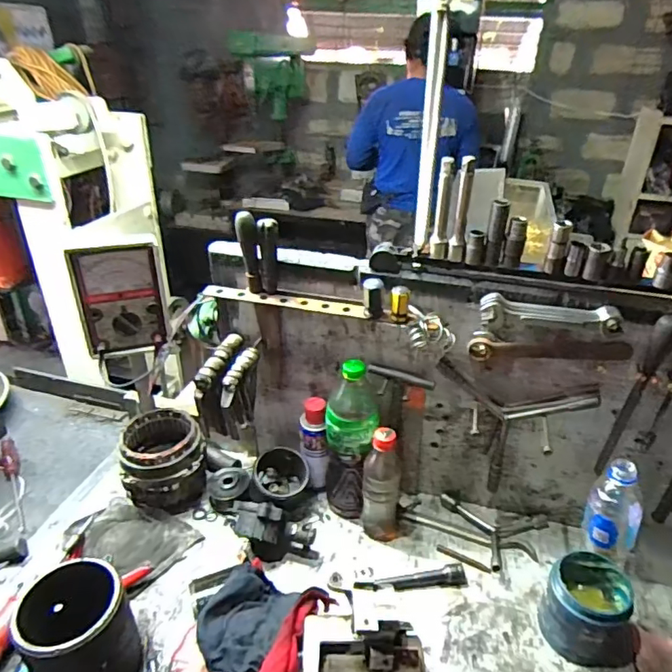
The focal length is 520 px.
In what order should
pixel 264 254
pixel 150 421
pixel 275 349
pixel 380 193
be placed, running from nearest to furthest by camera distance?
pixel 264 254, pixel 275 349, pixel 150 421, pixel 380 193

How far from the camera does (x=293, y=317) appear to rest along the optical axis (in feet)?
2.49

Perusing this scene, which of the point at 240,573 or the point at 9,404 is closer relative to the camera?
the point at 240,573

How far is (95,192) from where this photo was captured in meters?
1.48

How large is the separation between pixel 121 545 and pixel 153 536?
4.6cm

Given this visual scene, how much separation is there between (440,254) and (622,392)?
0.30 m

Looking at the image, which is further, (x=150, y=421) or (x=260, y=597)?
(x=150, y=421)

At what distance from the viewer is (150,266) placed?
29.95 inches

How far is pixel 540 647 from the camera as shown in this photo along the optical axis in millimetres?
657

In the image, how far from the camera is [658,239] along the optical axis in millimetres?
924

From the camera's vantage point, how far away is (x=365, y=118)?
2.28 metres

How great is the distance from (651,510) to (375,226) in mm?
1940

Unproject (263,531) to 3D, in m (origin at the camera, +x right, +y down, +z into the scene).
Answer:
(-0.102, 0.274, 0.732)

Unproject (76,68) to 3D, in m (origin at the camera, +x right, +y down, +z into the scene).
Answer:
(-0.629, -0.649, 1.263)

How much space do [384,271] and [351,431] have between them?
0.23 metres

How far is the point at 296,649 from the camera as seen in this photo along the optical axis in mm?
548

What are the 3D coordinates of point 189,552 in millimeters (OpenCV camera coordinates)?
(-217, 319, 772)

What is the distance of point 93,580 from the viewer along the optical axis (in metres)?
0.68

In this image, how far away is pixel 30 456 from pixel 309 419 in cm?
56.5

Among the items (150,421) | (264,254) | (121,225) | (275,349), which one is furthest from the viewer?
(121,225)

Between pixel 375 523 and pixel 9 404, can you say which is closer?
pixel 375 523

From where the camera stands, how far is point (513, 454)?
0.78m

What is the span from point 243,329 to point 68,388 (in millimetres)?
546
